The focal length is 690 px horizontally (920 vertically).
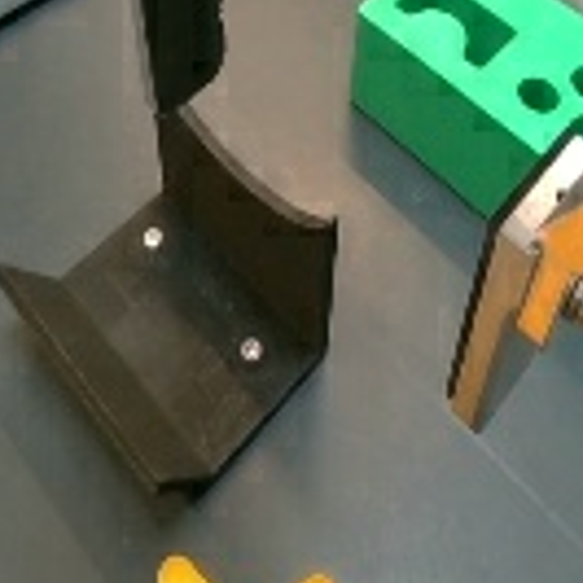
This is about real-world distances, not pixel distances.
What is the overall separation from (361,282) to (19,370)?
17.8 cm

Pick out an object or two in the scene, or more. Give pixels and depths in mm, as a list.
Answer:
- dark fixture (181, 313): 346 mm

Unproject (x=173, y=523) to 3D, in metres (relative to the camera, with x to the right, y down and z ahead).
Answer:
(-0.053, 0.078, 0.300)

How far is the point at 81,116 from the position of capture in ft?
1.390

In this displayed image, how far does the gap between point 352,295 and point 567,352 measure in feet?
0.367

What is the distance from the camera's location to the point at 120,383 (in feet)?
1.025

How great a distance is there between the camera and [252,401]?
32.3cm

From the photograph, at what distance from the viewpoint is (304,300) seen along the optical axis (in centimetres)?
32.1

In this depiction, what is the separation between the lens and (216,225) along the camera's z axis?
0.353 meters

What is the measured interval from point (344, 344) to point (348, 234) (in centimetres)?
5.6

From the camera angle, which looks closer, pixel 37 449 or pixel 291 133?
pixel 37 449

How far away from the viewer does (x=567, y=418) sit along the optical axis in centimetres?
33.0

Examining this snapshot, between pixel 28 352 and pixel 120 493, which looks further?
pixel 28 352

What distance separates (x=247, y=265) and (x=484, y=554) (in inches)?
6.02

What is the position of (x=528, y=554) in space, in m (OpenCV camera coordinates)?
(0.104, 0.087, 0.297)

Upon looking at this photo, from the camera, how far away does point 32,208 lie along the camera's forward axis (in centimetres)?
38.7

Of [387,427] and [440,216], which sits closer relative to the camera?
[387,427]

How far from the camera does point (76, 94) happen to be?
433 millimetres
